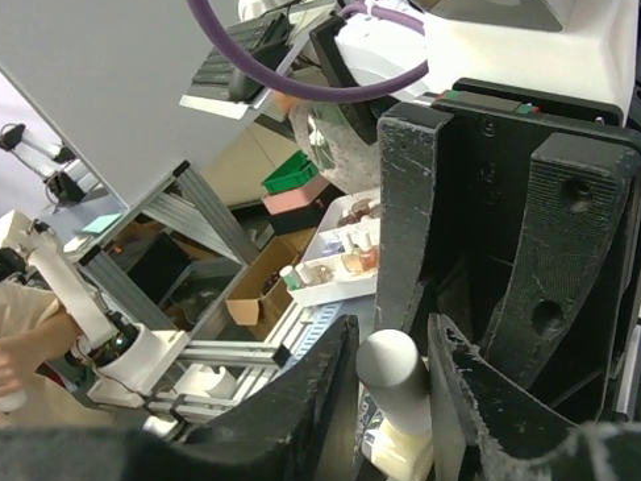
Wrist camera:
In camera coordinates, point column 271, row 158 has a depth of 3112 millimetres.
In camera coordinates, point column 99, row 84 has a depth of 2207 millimetres.
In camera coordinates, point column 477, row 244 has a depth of 175 millimetres.
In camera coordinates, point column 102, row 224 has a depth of 2296 millimetres.
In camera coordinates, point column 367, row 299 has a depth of 891 millimetres.
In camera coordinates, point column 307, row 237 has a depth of 2500 millimetres.
